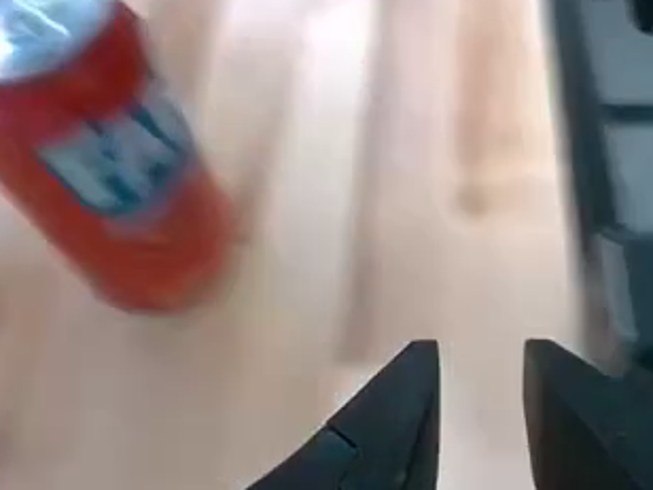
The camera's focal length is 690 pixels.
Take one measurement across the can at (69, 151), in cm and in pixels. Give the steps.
Actual size ≈ 5.9 cm
Endpoints: (16, 200), (154, 75)
Apparent size = sqrt((154 - 16)^2 + (200 - 75)^2) = 186 px
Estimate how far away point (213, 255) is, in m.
0.277
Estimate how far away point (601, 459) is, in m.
0.072
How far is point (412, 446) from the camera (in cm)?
6.9
